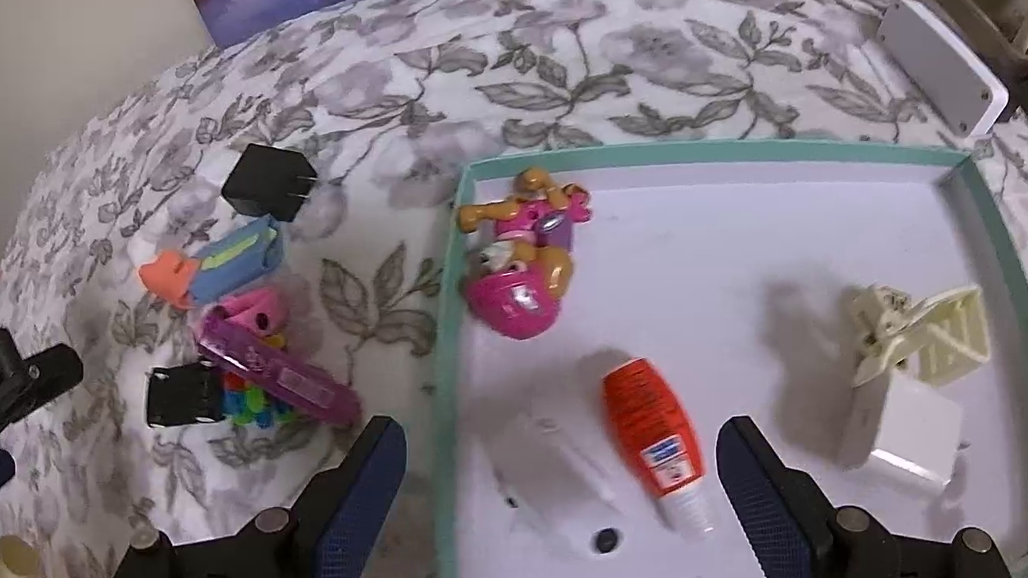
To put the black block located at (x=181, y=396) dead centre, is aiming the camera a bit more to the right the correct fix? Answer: No
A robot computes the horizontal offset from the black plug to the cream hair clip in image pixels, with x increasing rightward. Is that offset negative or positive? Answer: Positive
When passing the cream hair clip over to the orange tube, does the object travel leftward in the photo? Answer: Yes
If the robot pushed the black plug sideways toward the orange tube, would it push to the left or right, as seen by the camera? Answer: Right
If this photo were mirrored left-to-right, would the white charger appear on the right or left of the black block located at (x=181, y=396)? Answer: Left
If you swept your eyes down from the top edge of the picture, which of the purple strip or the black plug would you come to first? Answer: The black plug
